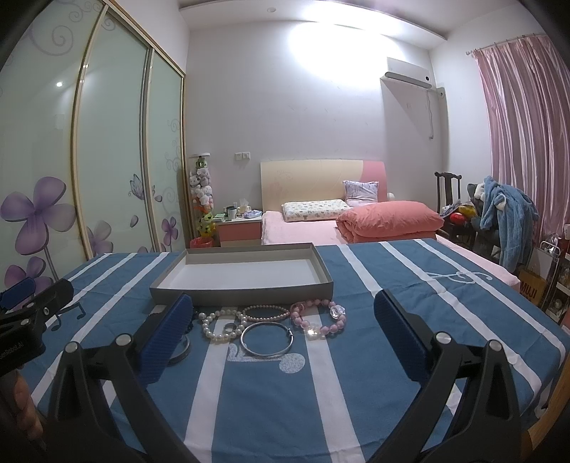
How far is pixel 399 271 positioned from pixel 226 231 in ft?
6.480

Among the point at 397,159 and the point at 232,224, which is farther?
the point at 397,159

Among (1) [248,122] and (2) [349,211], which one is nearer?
(2) [349,211]

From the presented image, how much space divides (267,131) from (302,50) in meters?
1.234

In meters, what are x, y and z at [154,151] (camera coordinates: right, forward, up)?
(-1.148, 1.599, 0.713)

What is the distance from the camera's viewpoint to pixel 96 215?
3.045 feet

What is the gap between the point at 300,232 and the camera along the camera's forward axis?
1.753 m

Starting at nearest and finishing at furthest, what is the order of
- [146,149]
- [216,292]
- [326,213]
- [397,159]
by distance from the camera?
[216,292] → [146,149] → [326,213] → [397,159]

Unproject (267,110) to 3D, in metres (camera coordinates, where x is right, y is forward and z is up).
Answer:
(-0.193, 2.231, 1.400)

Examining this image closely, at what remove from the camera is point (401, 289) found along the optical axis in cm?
36.6

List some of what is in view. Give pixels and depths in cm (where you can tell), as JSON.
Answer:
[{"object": "striped cloth", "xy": [356, 392], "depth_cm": 17.9}, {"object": "white pearl strand", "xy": [217, 326]}, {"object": "grey tray", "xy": [242, 290], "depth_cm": 34.1}, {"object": "thin silver bangle", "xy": [267, 338]}, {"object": "pink bead bracelet", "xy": [319, 319]}]

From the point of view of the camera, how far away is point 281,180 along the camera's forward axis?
2387 mm

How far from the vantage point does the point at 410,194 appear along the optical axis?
101.77 inches

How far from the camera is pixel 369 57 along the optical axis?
6.752ft

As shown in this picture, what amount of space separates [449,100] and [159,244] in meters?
4.013

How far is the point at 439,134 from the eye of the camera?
239.0 centimetres

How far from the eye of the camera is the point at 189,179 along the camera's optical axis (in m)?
2.189

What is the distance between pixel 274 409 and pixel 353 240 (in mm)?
1374
